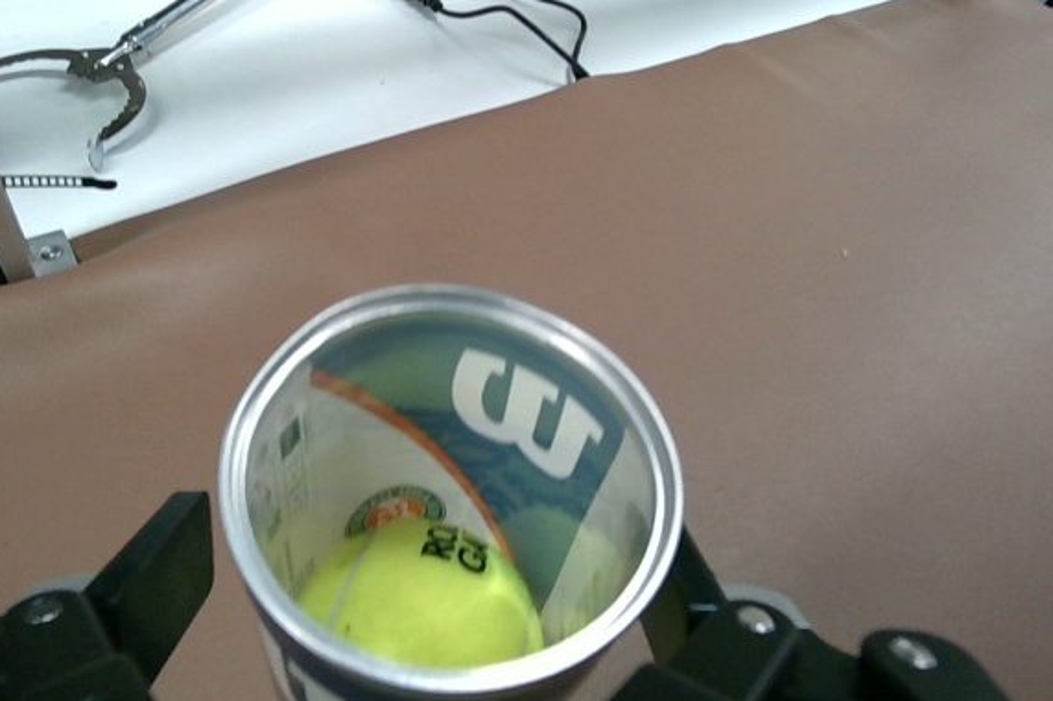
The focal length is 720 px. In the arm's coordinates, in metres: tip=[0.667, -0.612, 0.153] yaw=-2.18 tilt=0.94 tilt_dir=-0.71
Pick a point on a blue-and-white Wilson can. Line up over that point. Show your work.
Blue-and-white Wilson can: at (436, 401)
Spot straight below the gripper: (423, 542)
Error right in the image ≈ 0.000 m
Error up in the image ≈ 0.021 m
Image right, in the arm's axes = (cos(yaw), sin(yaw)) = (cos(-2.18), sin(-2.18)) = (-0.572, -0.820)
Image up, in the arm's axes = (-sin(yaw), cos(yaw)) = (0.820, -0.572)
Move = error right × image right + error up × image up = 0.000 × (-0.572, -0.820) + 0.021 × (0.820, -0.572) = (0.017, -0.012) m
New position = tip + move = (0.667, -0.612) + (0.017, -0.012) = (0.684, -0.624) m
Length of the move = √(0.017² + (-0.012)²) = 0.021 m
Lined up to begin with (within 0.02 m)? 0.021 ≥ 0.02, so no
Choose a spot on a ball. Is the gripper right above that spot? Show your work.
Ball: at (415, 593)
Spot straight below the gripper: (423, 542)
Error right in the image ≈ -0.001 m
Error up in the image ≈ -0.013 m
Image right, in the arm's axes = (cos(yaw), sin(yaw)) = (cos(-2.18), sin(-2.18)) = (-0.572, -0.820)
Image up, in the arm's axes = (-sin(yaw), cos(yaw)) = (0.820, -0.572)
Move = error right × image right + error up × image up = -0.001 × (-0.572, -0.820) + (-0.013) × (0.820, -0.572) = (-0.010, 0.008) m
New position = tip + move = (0.667, -0.612) + (-0.010, 0.008) = (0.657, -0.604) m
Length of the move = √((-0.010)² + 0.008²) = 0.013 m
Lined up (within 0.02 m)? 0.013 < 0.02, so yes
